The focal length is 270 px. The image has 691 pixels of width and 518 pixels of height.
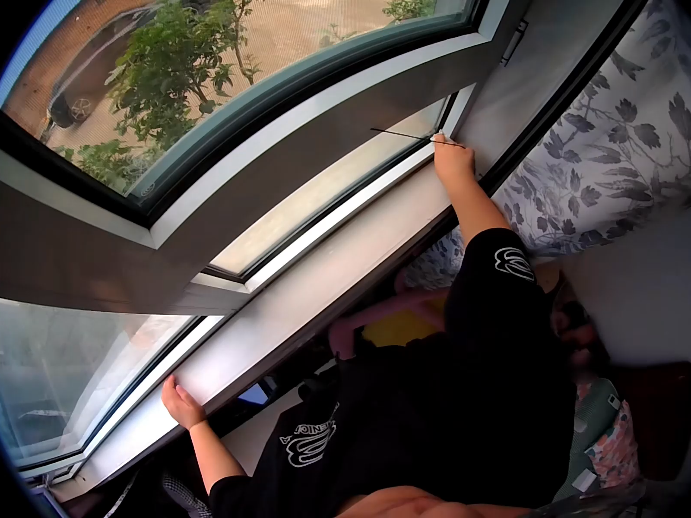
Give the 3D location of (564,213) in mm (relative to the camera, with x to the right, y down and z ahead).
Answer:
(243, -51, 217)

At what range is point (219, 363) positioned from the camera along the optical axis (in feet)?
1.629

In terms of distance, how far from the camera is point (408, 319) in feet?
4.355

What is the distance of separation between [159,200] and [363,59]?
228mm

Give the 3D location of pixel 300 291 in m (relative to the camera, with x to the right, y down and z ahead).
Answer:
(-0.090, 0.065, 0.519)

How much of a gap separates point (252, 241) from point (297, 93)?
1.321 ft

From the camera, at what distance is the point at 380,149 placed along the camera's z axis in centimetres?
58.8

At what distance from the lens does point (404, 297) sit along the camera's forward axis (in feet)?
4.425

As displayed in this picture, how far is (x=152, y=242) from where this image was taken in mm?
185

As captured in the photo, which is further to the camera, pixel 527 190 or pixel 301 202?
pixel 301 202

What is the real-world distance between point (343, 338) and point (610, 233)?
1.227 m

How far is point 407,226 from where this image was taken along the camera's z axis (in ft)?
1.752

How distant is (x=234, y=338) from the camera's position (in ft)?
1.667

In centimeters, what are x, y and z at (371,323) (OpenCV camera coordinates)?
(13.5, 34.0, 135.7)

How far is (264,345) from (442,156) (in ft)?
1.707

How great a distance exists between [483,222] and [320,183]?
0.356 meters

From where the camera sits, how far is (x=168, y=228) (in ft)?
0.629

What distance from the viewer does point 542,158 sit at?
0.223 meters

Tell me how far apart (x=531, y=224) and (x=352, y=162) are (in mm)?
410
